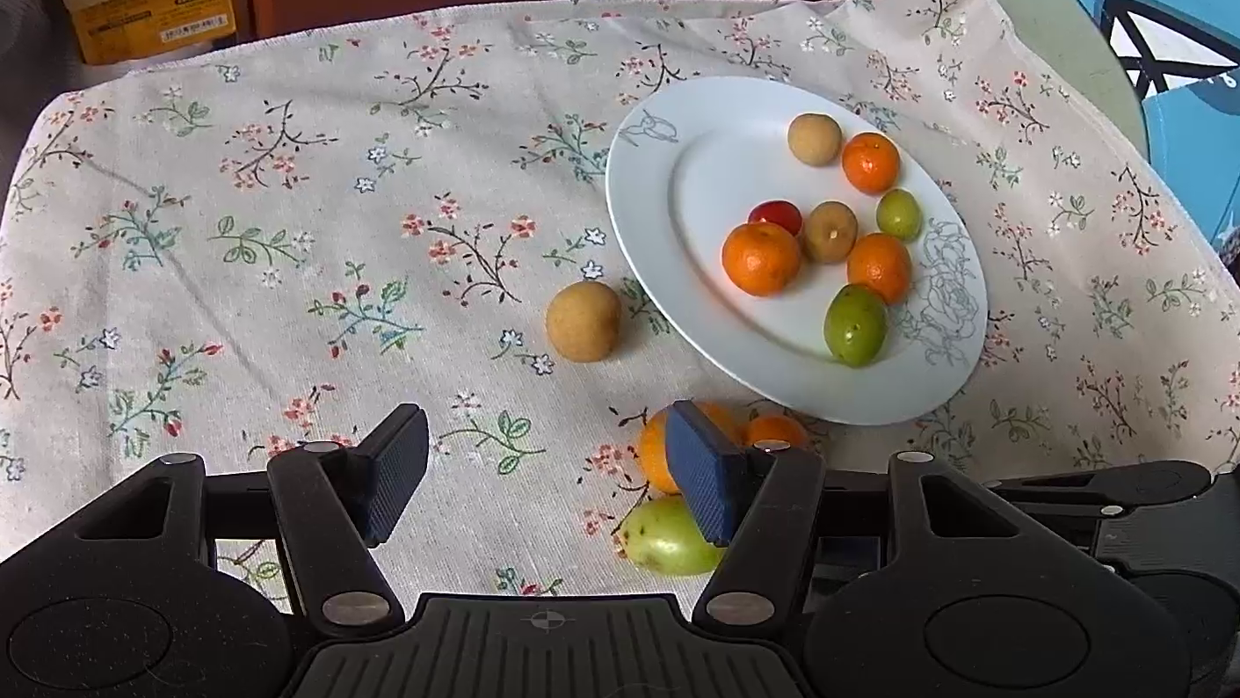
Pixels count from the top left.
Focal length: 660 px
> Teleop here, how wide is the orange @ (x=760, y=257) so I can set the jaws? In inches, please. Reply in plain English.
The estimated width of the orange @ (x=760, y=257) is 1.2 in.
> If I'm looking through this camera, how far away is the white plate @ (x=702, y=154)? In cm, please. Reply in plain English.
Seen from the camera, the white plate @ (x=702, y=154) lies at a depth of 31.5 cm.
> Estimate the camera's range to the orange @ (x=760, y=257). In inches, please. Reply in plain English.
Relative to the camera, the orange @ (x=760, y=257) sits at a depth of 9.9 in.
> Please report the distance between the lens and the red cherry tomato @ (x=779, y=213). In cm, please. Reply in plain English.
From the lens, the red cherry tomato @ (x=779, y=213) is about 27.9 cm away.
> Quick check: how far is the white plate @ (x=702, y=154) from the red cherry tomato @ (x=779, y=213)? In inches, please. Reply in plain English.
Straight-line distance, the white plate @ (x=702, y=154) to the red cherry tomato @ (x=779, y=213): 2.2 in.
